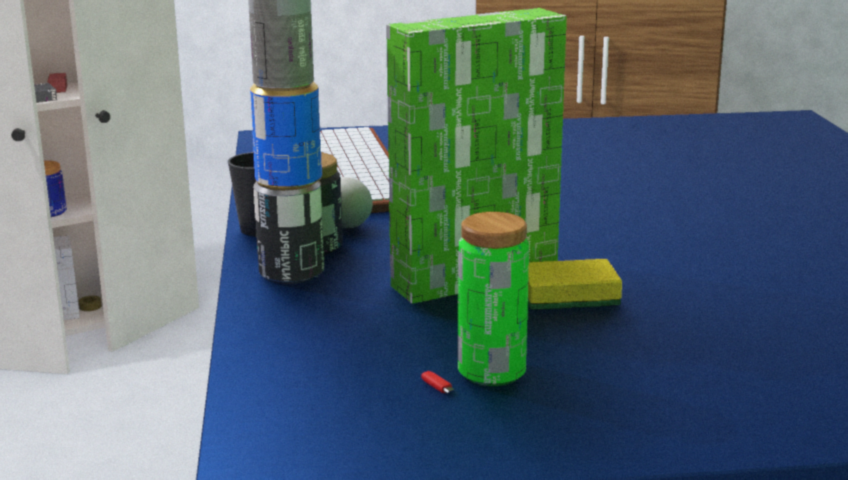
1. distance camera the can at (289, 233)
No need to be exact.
I'd say 132 cm.
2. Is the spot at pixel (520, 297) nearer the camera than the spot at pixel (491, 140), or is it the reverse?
The spot at pixel (520, 297) is nearer the lens.
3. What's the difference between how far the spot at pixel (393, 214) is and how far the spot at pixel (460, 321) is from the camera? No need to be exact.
Around 18 cm, I think.
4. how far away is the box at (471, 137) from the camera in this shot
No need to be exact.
Close to 126 cm.
